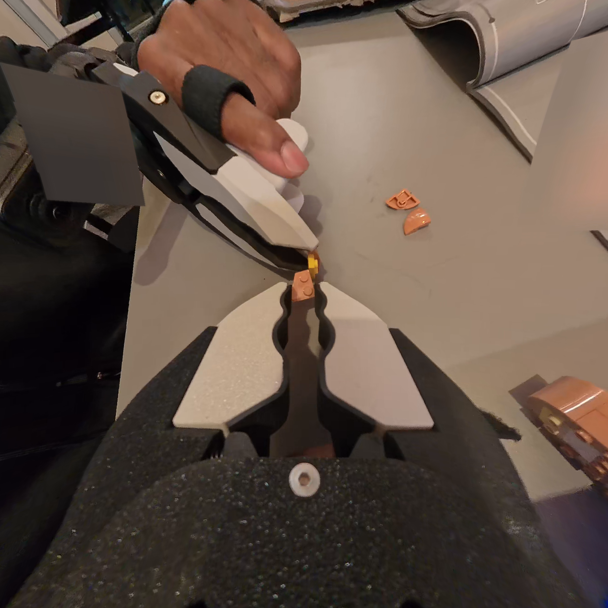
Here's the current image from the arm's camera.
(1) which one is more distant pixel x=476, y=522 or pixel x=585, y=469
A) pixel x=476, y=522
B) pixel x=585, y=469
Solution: B
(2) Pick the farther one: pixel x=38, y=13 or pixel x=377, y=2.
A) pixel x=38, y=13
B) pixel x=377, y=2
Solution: A
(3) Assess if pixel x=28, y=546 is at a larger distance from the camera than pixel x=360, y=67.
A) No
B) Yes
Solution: A
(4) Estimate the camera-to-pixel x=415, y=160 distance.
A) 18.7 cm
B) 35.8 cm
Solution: A
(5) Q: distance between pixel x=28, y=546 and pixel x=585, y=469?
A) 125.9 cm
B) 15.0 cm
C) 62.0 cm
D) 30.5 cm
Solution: D
